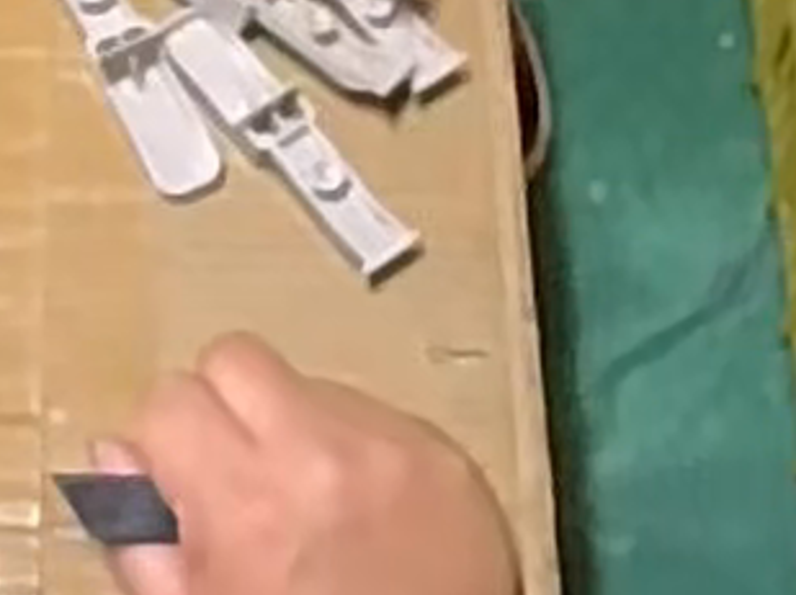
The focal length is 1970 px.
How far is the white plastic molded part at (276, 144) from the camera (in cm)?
56.8
